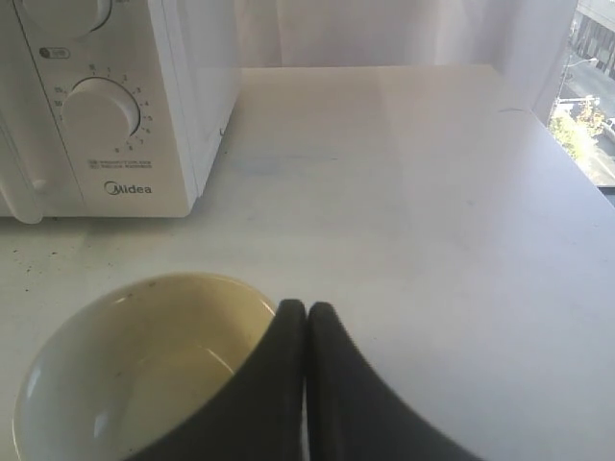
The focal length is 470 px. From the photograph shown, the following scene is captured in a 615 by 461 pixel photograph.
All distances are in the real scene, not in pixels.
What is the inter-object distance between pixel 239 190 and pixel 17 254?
186 millimetres

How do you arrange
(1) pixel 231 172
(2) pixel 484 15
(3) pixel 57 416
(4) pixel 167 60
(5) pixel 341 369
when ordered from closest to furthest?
(5) pixel 341 369, (3) pixel 57 416, (4) pixel 167 60, (1) pixel 231 172, (2) pixel 484 15

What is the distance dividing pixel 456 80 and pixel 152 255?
1.499 ft

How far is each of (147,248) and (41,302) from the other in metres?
0.081

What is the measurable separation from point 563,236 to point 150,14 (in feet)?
1.075

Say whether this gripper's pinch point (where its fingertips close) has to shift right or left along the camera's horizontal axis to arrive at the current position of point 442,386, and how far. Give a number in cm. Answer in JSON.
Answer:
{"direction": "right", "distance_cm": 7.6}

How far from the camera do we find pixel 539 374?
0.268m

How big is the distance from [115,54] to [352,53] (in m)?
0.478

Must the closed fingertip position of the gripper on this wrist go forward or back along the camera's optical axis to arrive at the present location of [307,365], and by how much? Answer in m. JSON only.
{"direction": "back", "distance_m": 0.026}

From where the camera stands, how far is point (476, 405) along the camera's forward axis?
25.5 centimetres

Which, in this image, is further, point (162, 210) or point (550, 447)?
point (162, 210)

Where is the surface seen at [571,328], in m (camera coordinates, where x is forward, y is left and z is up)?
(0.292, -0.161, -0.073)

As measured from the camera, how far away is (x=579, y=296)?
31.3 centimetres

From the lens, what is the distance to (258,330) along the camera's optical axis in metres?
0.271

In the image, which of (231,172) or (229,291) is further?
(231,172)

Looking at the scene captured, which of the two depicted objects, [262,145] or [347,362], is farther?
[262,145]

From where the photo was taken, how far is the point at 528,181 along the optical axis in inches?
16.68

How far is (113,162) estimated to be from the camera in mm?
337

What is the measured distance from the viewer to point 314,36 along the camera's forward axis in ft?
2.295

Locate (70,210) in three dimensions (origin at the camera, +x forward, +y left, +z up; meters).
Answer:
(0.368, 0.182, -0.001)

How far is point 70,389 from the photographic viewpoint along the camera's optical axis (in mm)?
242

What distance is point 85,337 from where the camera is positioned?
25.4cm

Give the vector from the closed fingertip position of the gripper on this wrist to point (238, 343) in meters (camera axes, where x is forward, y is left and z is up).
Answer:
(0.160, 0.040, -0.048)

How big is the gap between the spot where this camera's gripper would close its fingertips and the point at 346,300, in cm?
20.6

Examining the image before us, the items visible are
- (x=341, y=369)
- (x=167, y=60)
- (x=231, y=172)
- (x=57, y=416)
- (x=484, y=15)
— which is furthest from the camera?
(x=484, y=15)

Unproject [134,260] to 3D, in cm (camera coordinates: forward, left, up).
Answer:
(36.7, 13.3, -4.0)

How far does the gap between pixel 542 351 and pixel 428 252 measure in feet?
0.337
